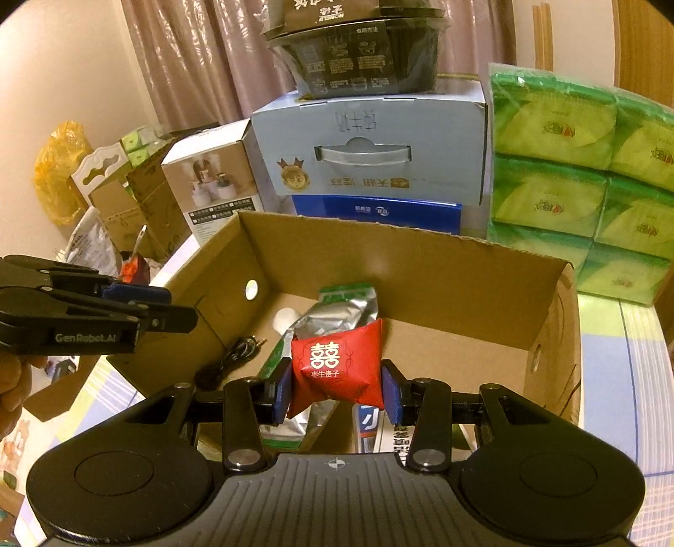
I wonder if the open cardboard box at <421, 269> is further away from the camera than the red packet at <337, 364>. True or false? true
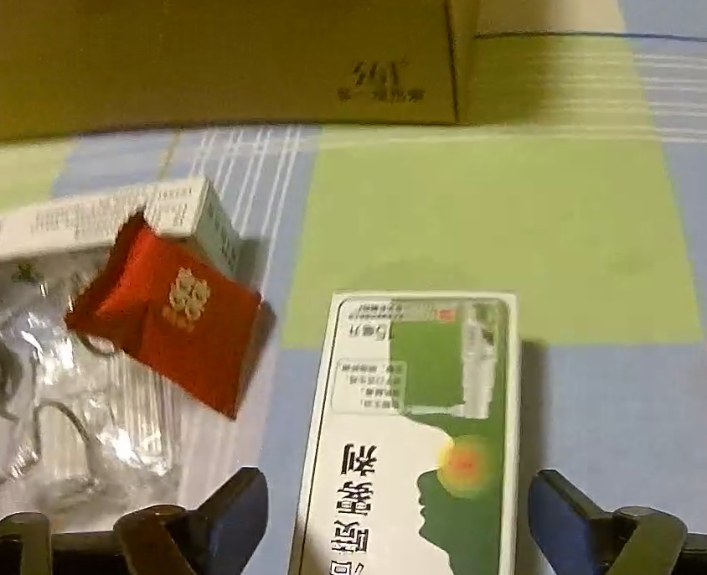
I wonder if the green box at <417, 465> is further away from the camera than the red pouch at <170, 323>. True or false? false
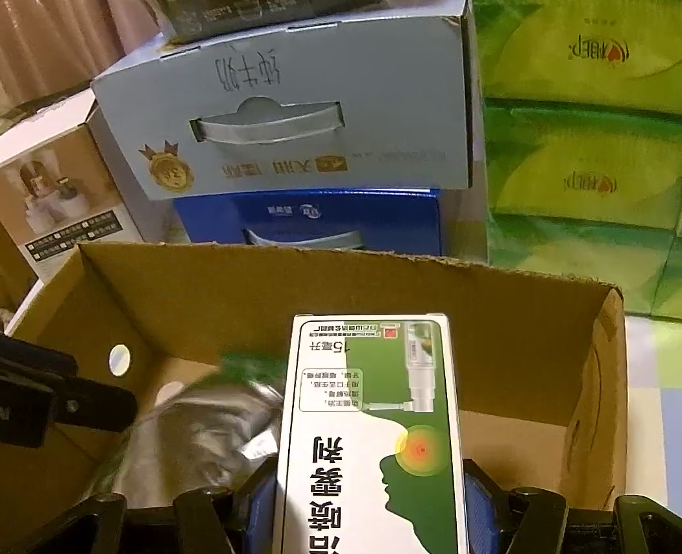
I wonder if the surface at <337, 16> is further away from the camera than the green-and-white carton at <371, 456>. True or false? true
